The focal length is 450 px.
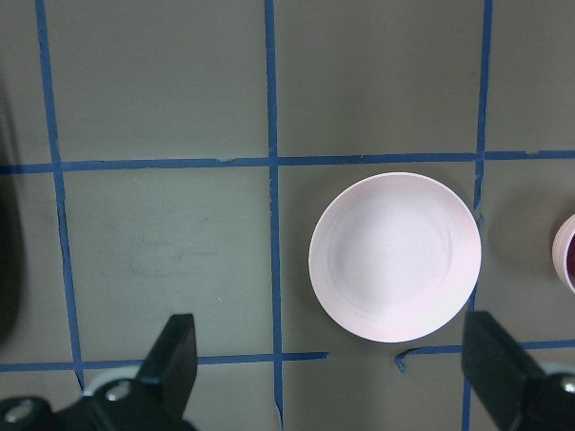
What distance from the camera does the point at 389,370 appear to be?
21.68 inches

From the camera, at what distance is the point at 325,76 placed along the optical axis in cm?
48.9

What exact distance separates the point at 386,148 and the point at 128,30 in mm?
306

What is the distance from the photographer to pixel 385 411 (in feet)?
1.838

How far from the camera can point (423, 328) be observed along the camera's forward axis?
518 mm

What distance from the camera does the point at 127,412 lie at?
0.092 metres

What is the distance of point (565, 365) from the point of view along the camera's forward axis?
56.1cm

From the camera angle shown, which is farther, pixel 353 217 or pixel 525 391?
pixel 353 217

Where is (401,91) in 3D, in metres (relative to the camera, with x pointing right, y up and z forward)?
(0.127, 0.138, 0.495)

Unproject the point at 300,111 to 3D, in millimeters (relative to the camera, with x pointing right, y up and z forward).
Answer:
(14, 115, 494)

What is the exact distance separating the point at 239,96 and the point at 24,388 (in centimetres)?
43.0

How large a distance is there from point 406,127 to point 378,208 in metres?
0.097

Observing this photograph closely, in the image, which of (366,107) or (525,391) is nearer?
(525,391)

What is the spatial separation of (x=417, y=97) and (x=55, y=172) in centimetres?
41.0

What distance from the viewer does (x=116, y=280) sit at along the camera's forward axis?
518mm

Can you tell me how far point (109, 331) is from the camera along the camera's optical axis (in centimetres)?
52.8

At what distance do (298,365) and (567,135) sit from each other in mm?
420

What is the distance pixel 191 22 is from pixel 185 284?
290mm

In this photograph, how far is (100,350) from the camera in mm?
532

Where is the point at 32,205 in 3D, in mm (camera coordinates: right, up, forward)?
(-283, 12, 500)
